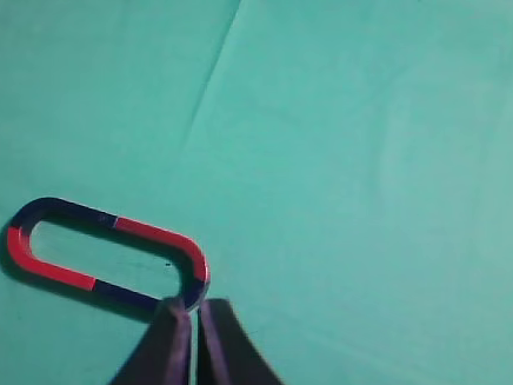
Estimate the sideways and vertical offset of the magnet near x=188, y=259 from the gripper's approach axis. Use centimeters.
Right by 0.5 cm and down by 20.0 cm.
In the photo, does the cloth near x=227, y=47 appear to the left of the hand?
No.
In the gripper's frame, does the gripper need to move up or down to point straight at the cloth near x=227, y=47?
Down.
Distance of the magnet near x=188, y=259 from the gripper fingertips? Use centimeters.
Roughly 37.1 cm.
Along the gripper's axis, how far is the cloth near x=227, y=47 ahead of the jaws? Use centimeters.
Roughly 43.8 cm.
